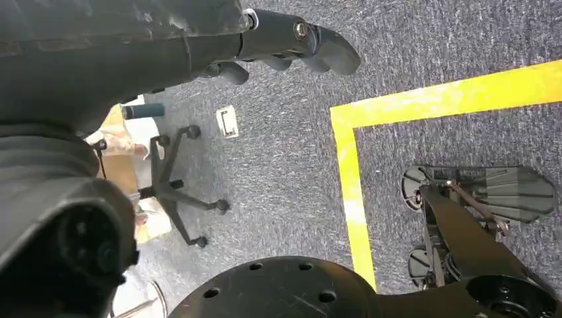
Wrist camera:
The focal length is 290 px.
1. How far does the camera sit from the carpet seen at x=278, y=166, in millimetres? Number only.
974
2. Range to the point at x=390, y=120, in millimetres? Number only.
656
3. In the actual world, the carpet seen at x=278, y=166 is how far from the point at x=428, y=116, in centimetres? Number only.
51.1
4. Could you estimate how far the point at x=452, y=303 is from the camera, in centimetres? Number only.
20.3
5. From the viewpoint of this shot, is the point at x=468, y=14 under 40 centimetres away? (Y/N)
N
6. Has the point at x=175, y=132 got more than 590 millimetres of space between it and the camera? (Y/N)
Y
